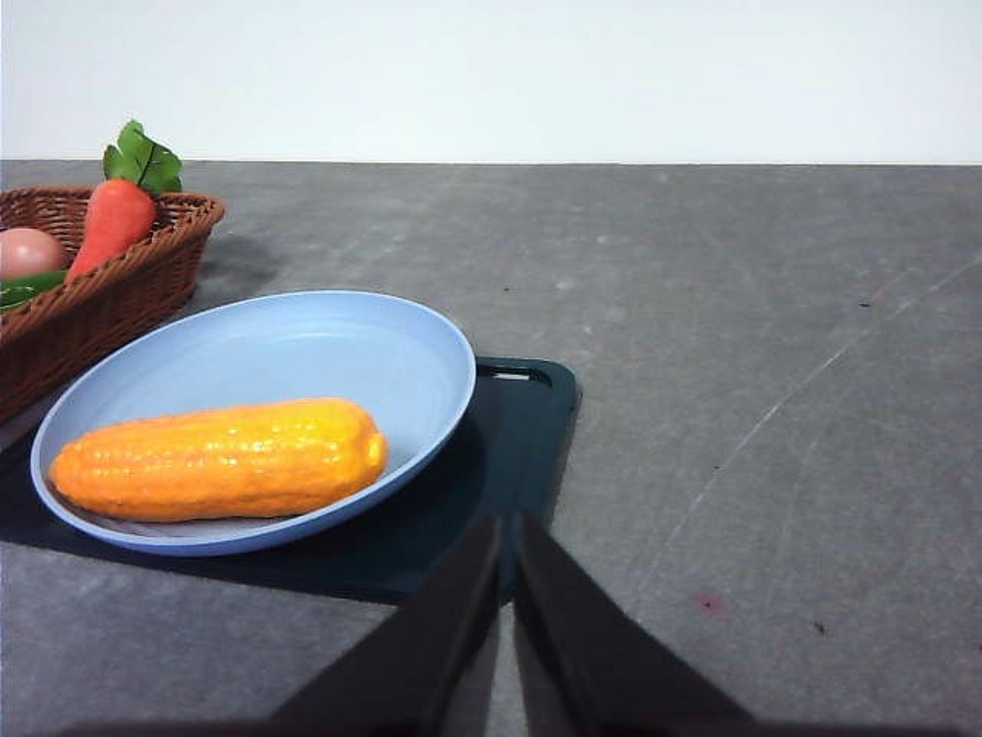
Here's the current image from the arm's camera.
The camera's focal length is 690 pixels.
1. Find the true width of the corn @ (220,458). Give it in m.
about 0.044 m
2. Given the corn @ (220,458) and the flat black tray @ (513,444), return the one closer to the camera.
the corn
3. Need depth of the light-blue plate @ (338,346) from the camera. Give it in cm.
about 40.5 cm
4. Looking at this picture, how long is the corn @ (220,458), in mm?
about 136 mm
